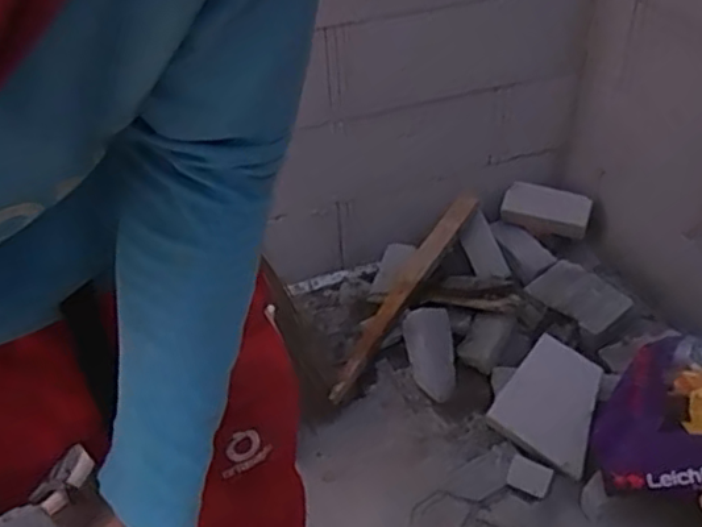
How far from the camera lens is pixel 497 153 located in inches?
64.56

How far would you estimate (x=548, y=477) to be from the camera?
128.2cm

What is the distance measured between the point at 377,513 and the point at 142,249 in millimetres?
959

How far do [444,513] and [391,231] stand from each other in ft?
2.110

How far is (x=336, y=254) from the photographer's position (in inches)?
65.99

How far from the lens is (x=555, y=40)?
1490 millimetres

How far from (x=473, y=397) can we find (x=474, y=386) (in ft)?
0.074

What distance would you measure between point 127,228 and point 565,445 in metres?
1.043

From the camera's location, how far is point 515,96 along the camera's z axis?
1.577m

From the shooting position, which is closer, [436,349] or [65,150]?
[65,150]

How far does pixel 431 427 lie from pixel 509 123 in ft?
2.222

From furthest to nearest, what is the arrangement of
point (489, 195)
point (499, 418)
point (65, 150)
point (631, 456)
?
point (489, 195) → point (499, 418) → point (631, 456) → point (65, 150)

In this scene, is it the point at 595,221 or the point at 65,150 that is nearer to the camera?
the point at 65,150

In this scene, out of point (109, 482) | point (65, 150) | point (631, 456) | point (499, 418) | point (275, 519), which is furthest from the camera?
point (499, 418)

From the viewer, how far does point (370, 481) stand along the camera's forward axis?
132.3 centimetres

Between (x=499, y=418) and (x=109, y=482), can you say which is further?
(x=499, y=418)

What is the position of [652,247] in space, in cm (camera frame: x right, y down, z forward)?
(62.1, -3.4, 150.7)

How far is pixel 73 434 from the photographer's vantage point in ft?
1.966

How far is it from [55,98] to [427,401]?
1.209 metres

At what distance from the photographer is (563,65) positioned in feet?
5.056

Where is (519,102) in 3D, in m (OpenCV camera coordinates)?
(0.362, -0.346, 1.582)

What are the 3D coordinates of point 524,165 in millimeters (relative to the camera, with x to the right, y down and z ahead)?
(391, -220, 1657)

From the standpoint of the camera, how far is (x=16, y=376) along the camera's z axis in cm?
53.6
